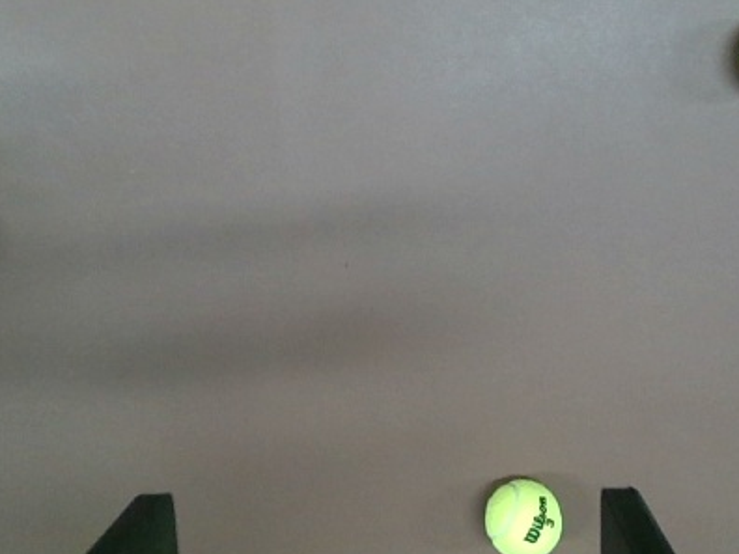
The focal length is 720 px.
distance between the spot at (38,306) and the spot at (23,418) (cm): 11
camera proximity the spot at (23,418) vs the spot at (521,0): spot at (521,0)
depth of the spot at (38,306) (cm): 67
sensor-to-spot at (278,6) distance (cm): 59
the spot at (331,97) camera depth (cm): 60
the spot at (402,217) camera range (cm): 62
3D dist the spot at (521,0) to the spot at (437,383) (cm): 34
